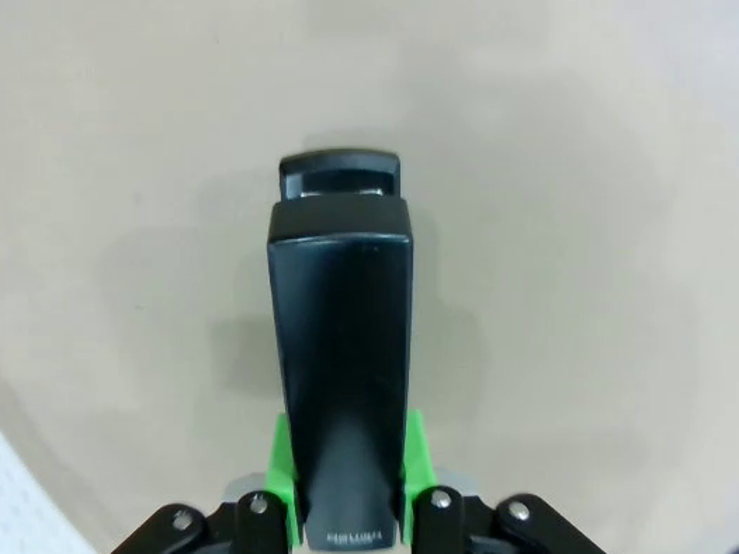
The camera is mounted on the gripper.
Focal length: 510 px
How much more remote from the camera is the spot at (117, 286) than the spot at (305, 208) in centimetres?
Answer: 7.4
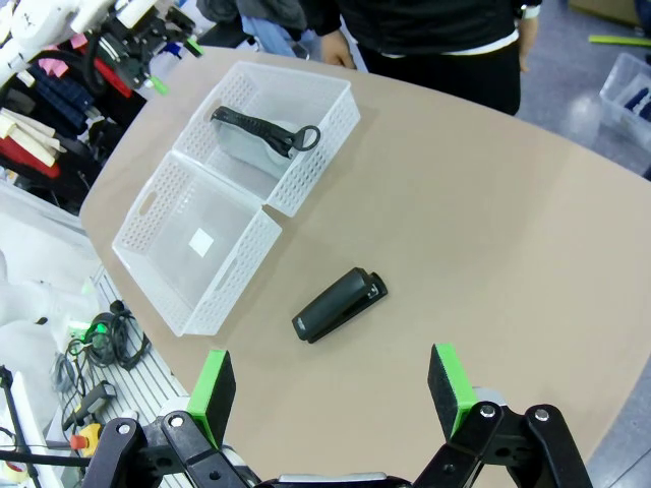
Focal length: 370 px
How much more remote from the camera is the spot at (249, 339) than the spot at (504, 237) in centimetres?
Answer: 10.7
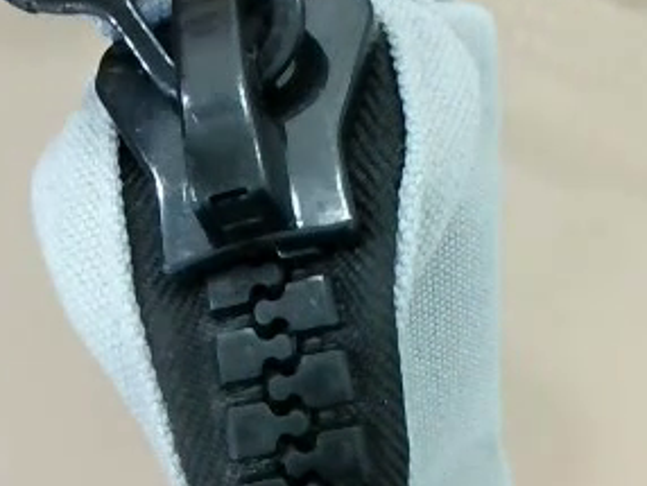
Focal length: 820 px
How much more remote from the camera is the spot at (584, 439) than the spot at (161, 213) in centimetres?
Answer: 32.3
